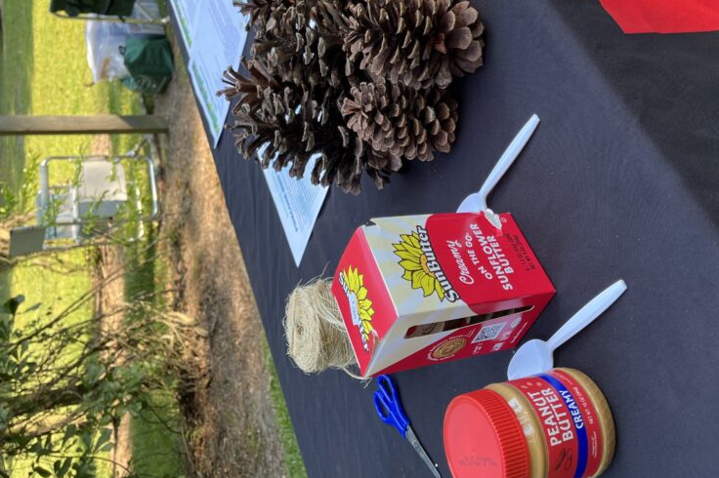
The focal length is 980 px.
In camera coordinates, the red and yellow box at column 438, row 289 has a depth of 0.764 meters.
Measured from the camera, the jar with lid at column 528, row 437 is 0.724 meters away.
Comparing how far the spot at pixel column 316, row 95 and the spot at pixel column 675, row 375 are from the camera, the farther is the spot at pixel column 316, row 95.
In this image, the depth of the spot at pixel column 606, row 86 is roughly 0.772 meters.
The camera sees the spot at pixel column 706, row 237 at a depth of 0.701 meters.
